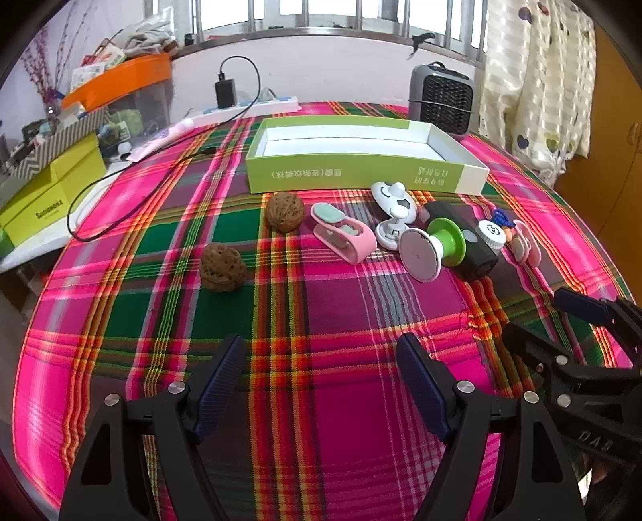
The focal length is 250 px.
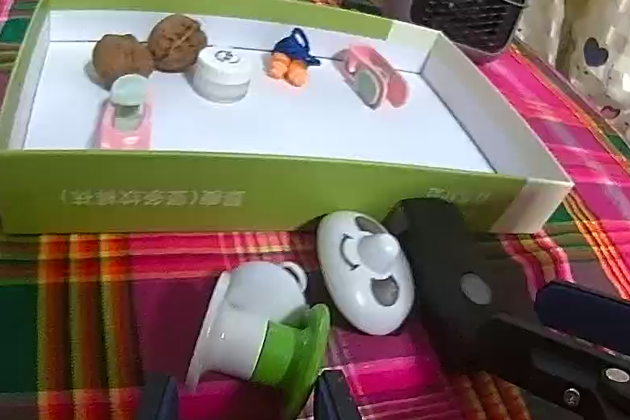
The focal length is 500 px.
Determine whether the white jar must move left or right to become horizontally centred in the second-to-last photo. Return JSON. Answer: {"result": "left"}
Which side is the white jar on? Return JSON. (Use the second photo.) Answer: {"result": "left"}
